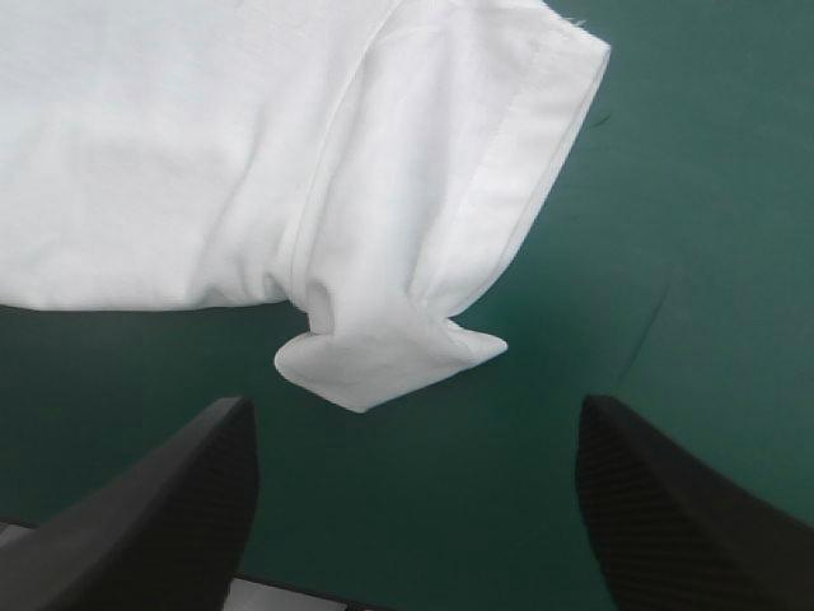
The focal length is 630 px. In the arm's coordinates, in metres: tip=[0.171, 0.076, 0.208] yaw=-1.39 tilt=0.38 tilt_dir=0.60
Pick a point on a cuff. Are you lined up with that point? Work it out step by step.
Cuff: pixel (383, 362)
Where the gripper would land: (455, 363)
Error right in the image ≈ -0.024 m
Error up in the image ≈ 0.000 m
Image right, in the arm's axes = (cos(yaw), sin(yaw)) = (cos(-1.39), sin(-1.39)) = (0.180, -0.984)
Image up, in the arm's axes = (-sin(yaw), cos(yaw)) = (0.984, 0.180)
Move = error right · image right + error up · image up = -0.024 · (0.180, -0.984) + 0.000 · (0.984, 0.180) = (-0.004, 0.024) m
Target = tip + move = (0.171, 0.076) + (-0.004, 0.024) = (0.167, 0.100) m
Distance to move = √((-0.004)² + 0.024²) = 0.024 m
Lined up (within 0.02 m)? 0.024 ≥ 0.02, so no
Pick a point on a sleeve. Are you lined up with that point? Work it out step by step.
Sleeve: pixel (509, 154)
Where the gripper would land: (455, 363)
Error right in the image ≈ 0.017 m
Error up in the image ≈ 0.078 m
Image right, in the arm's axes = (cos(yaw), sin(yaw)) = (cos(-1.39), sin(-1.39)) = (0.180, -0.984)
Image up, in the arm's axes = (-sin(yaw), cos(yaw)) = (0.984, 0.180)
Move = error right · image right + error up · image up = 0.017 · (0.180, -0.984) + 0.078 · (0.984, 0.180) = (0.080, -0.003) m
Target = tip + move = (0.171, 0.076) + (0.080, -0.003) = (0.251, 0.073) m
Distance to move = √(0.080² + (-0.003)²) = 0.080 m
Lined up (within 0.02 m)? 0.080 ≥ 0.02, so no
